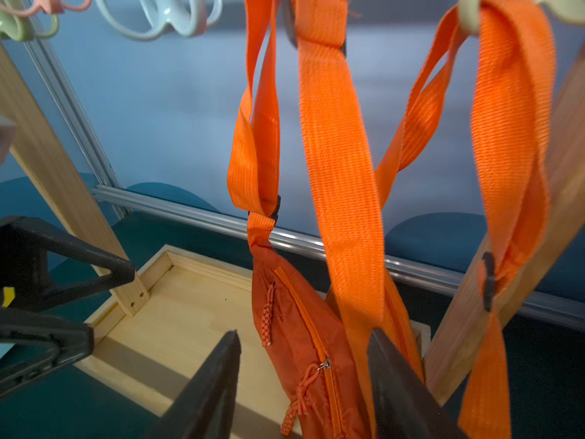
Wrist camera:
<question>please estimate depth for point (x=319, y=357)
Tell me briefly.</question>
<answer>About 32 cm from the camera.</answer>
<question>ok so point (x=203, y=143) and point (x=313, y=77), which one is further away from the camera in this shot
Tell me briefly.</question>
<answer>Looks like point (x=203, y=143).</answer>
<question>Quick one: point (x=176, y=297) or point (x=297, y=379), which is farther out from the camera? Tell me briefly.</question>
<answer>It's point (x=176, y=297).</answer>
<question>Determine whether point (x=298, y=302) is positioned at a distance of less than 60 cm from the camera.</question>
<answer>Yes</answer>
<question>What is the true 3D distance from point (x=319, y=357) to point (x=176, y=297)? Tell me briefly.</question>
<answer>Estimated: 35 cm.</answer>
